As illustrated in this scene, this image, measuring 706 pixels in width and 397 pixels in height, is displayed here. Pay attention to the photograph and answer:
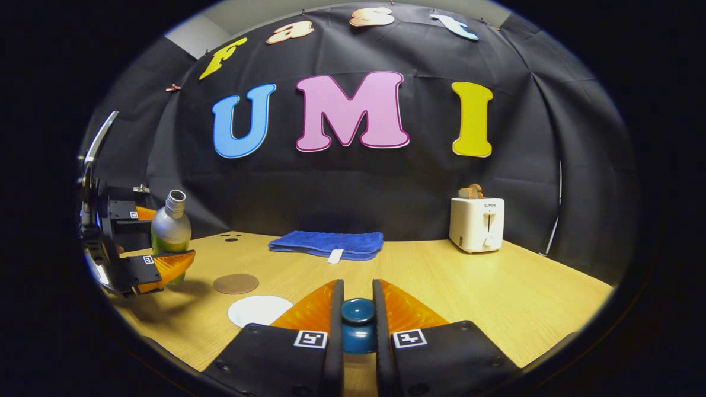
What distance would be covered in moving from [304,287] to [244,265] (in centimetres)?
22.2

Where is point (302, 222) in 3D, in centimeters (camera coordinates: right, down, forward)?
(-20.3, 11.0, 74.2)

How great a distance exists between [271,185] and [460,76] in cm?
90.1

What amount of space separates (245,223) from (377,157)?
0.684 meters

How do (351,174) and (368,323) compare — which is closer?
(368,323)

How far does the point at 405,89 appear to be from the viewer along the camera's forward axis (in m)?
0.550

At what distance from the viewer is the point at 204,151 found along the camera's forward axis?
75.1 cm

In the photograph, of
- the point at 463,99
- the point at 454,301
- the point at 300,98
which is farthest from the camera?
the point at 300,98

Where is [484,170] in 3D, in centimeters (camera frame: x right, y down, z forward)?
(46.9, -11.6, 56.0)

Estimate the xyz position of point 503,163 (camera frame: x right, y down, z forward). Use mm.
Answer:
(545, -144, 521)

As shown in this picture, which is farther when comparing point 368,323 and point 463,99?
point 463,99

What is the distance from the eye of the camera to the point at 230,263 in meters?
0.436

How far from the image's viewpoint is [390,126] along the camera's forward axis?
59.5 centimetres

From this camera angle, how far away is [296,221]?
745mm

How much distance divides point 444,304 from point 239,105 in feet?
3.450

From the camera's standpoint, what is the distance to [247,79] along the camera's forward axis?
635 millimetres

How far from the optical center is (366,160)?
64.4 centimetres

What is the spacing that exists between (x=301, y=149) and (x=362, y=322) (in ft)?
2.229

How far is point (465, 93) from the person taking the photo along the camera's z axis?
48.9 centimetres

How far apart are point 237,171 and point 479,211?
92.8cm

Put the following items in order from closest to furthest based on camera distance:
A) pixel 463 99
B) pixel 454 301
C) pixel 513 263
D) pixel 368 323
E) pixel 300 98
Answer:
1. pixel 368 323
2. pixel 454 301
3. pixel 513 263
4. pixel 463 99
5. pixel 300 98

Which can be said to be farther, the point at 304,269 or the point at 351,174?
the point at 351,174

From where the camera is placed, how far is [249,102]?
657mm
